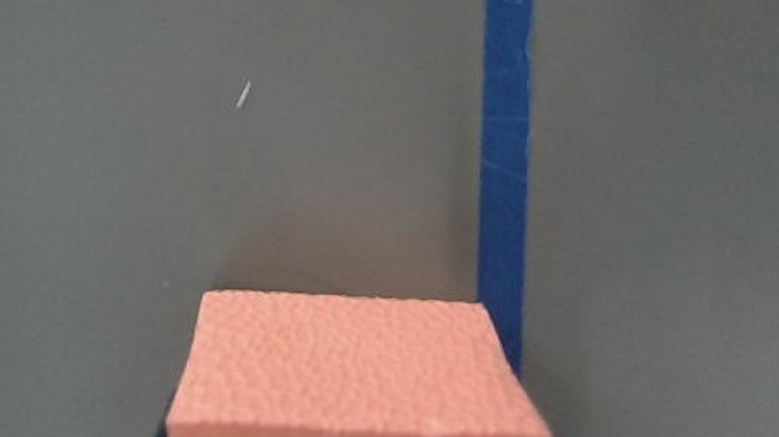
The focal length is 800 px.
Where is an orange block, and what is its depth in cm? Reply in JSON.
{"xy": [338, 422], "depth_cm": 11.4}
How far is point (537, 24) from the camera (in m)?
0.164
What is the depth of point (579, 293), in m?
0.169
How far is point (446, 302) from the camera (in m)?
0.168
